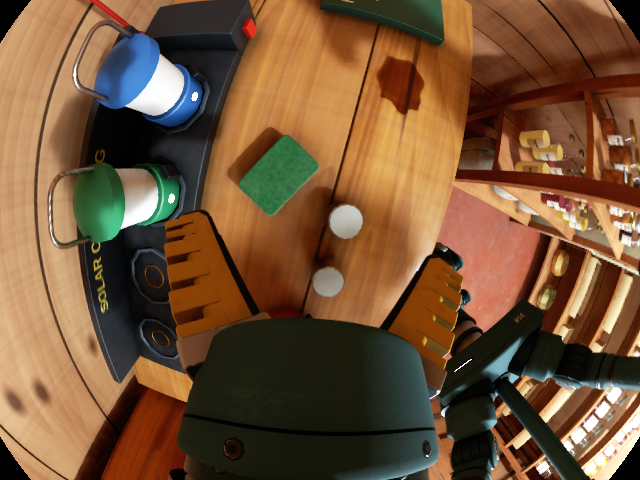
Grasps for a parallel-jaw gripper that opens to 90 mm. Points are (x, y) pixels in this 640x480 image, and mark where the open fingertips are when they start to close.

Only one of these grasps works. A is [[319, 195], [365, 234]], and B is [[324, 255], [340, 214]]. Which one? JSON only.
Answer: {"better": "A", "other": "finger_hits_object"}

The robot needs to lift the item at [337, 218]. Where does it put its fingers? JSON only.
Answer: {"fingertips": [[326, 235], [357, 199]]}

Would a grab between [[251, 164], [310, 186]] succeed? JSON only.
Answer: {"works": true}

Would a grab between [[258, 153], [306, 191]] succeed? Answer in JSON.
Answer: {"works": true}

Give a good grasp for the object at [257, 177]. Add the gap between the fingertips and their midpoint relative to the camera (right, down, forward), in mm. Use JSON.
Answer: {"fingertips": [[257, 154], [301, 197]], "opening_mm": 87, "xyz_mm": [-56, -89, 301]}

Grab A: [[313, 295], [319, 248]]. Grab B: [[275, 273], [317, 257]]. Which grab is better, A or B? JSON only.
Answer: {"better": "A", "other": "finger_hits_object"}

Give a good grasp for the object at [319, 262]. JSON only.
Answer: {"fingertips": [[304, 279], [347, 267]]}

